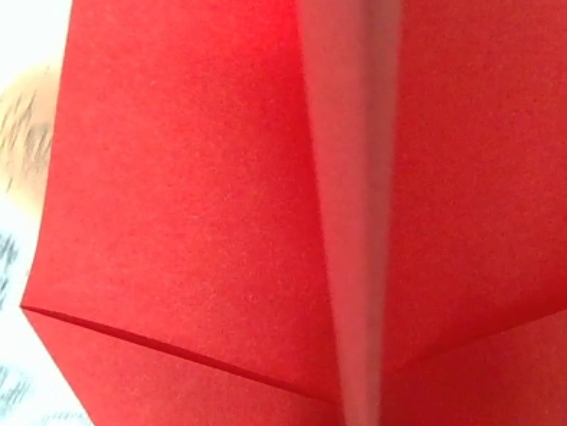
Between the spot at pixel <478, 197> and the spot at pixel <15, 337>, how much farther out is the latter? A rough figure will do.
About 2 cm

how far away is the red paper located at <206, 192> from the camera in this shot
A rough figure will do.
About 13 cm

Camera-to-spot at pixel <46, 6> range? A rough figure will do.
About 14 cm

